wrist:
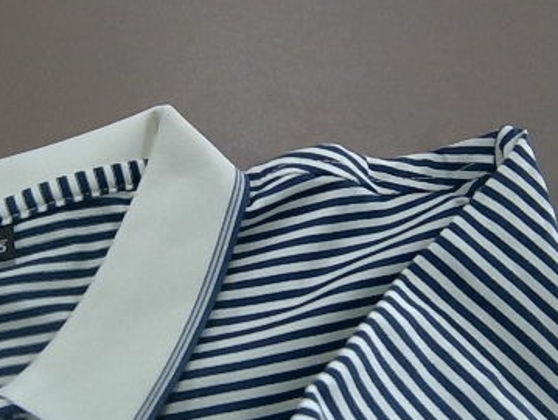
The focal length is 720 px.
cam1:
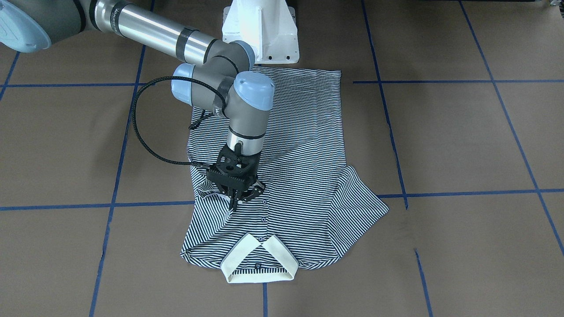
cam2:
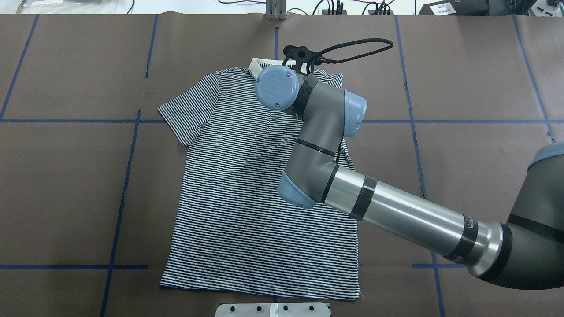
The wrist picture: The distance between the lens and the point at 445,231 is 25.3cm.
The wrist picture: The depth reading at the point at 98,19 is 31.6cm.
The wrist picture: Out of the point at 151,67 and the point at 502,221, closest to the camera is the point at 502,221.
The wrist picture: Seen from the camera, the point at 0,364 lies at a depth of 23.5cm.
